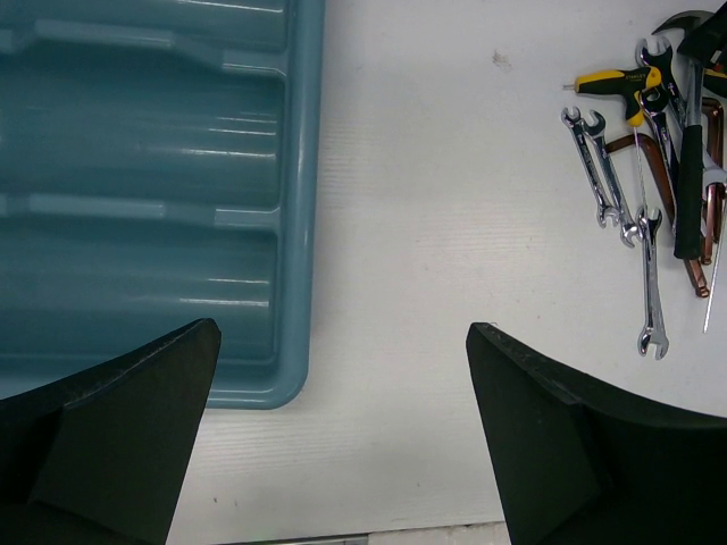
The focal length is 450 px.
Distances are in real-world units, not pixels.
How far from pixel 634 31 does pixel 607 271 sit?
23.6 cm

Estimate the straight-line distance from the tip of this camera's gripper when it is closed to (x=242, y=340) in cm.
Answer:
24.7

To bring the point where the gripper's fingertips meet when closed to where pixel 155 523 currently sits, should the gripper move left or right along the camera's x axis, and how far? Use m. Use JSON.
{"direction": "left", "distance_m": 0.044}

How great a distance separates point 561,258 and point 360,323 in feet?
0.660

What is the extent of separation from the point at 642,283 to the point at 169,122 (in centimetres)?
46.0

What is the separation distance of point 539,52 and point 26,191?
18.55 inches

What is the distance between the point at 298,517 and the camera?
0.397 metres

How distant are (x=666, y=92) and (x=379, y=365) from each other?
0.376 meters

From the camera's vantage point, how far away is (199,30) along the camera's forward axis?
1.232ft

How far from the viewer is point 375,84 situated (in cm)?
40.2

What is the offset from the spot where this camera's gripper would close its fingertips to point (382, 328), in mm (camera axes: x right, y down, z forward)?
(27, 28, 254)

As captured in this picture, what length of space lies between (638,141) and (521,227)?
0.144 meters

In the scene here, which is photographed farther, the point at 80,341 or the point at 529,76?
the point at 529,76

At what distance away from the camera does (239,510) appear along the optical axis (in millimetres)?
392

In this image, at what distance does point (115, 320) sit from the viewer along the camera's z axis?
371 millimetres

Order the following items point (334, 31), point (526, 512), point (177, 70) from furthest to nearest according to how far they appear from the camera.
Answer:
point (334, 31), point (177, 70), point (526, 512)

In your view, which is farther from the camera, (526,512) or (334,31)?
(334,31)

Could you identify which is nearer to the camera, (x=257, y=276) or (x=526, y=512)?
(x=526, y=512)

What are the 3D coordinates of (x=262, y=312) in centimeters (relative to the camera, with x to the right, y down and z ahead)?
(-8.2, 2.9, 38.1)

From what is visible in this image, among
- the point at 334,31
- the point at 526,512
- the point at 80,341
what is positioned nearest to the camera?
the point at 526,512

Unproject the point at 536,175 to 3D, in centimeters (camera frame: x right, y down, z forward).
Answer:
(16.8, -9.8, 41.8)

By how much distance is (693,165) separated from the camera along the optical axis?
0.412 metres

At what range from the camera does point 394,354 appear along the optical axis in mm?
405

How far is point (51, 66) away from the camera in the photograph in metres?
0.333

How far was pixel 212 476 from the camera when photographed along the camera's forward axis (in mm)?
390

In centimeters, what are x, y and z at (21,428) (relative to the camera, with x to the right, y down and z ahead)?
(-4.9, 2.2, 6.4)

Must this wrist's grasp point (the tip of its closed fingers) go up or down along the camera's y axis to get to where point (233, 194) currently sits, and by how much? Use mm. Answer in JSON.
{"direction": "up", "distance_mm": 89}
